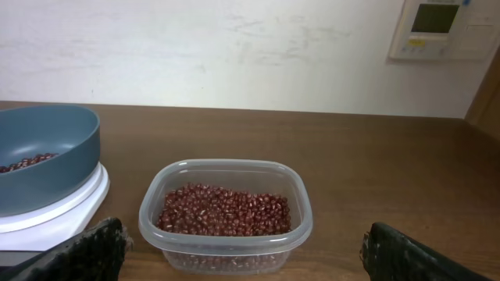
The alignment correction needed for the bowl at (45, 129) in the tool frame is 285 mm left and 61 mm down.
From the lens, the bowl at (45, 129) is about 351 mm away.
